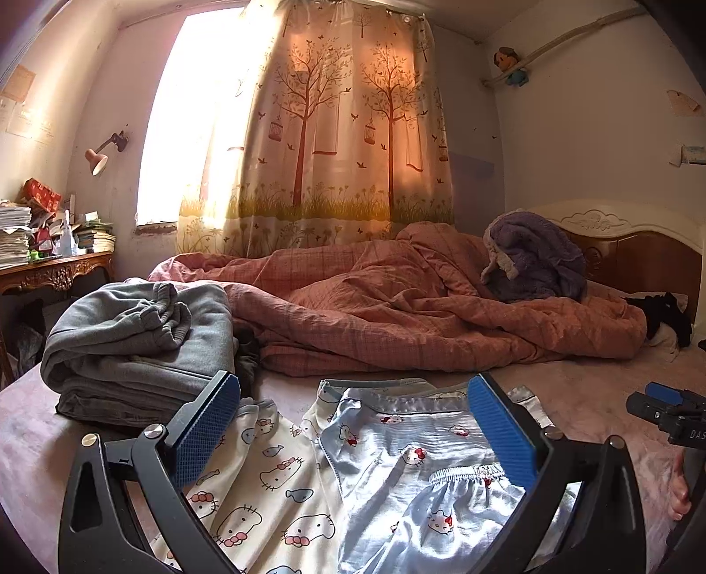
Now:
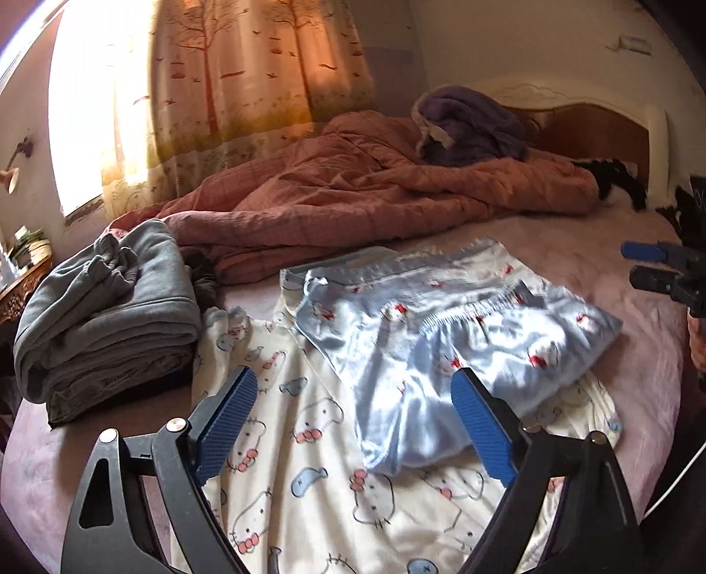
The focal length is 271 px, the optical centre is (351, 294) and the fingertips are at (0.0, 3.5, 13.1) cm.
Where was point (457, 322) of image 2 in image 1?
[466, 481]
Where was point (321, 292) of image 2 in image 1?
[352, 416]
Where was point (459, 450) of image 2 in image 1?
out of view
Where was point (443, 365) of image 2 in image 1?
[437, 520]
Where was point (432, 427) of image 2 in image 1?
[405, 569]
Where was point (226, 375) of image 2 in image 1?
[242, 464]
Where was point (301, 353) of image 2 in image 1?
[315, 467]
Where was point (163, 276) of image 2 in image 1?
[210, 350]
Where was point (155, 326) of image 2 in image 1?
[190, 397]
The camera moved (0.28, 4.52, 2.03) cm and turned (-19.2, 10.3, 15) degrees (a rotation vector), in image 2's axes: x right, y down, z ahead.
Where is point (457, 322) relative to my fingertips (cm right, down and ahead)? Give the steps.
In image 1: (466, 481)
Lens distortion: too large to triangulate
Estimated depth ≈ 22.8 cm
Right of the camera ≈ 9.5 cm
Down from the camera ≈ 2.5 cm
Offset = (right, down, depth) - fingertips = (9.5, 2.5, 22.8) - (0.0, 3.5, 13.1) = (9.5, -1.0, 9.7) cm
Between the fingers? no
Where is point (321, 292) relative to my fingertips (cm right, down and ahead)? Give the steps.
In image 1: (352, 416)
Lens distortion: too large to triangulate
Estimated depth ≈ 31.9 cm
Right of the camera = (x - centre x) · depth / focal length = (321 - 351) · 31.9 / 271 = -3.5 cm
Down from the camera = (y - centre y) · depth / focal length = (292 - 294) · 31.9 / 271 = -0.2 cm
Offset = (right, down, depth) - fingertips = (-3.5, -0.2, 31.9) - (0.0, 3.5, 13.1) = (-3.5, -3.7, 18.8) cm
Between the fingers? no
